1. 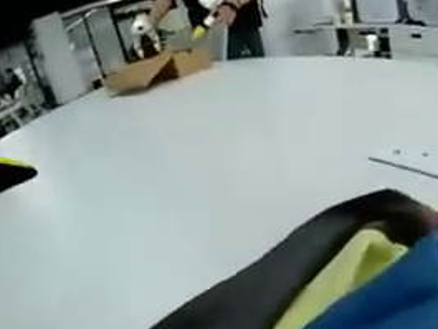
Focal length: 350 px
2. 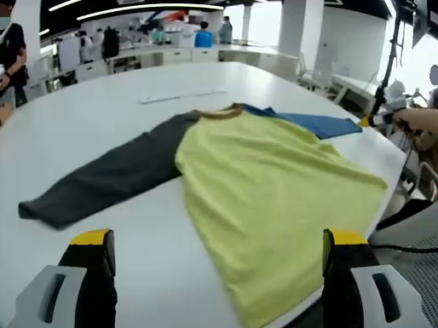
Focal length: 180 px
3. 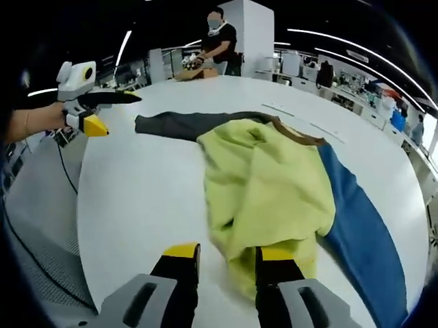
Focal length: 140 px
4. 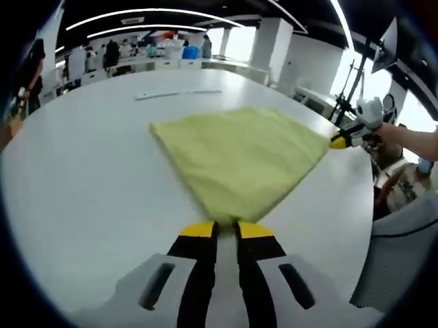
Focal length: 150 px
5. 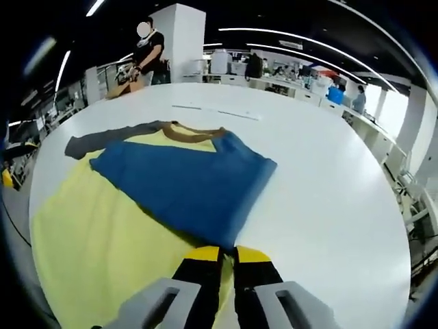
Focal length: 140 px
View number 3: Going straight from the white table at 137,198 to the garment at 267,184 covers 17 cm.
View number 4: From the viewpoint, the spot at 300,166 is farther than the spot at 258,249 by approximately 15 cm.
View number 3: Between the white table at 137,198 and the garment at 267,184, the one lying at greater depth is the white table.
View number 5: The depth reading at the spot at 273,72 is 406 cm.
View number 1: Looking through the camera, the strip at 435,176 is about 32 cm away.
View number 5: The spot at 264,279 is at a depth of 6 cm.
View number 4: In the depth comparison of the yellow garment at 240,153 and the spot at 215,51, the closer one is the yellow garment at 240,153.
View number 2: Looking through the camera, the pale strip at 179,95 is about 52 cm away.
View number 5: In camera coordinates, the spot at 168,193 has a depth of 15 cm.
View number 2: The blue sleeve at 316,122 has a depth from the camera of 44 cm.
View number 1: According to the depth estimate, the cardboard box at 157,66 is 110 cm from the camera.
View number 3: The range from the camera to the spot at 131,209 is 16 cm.
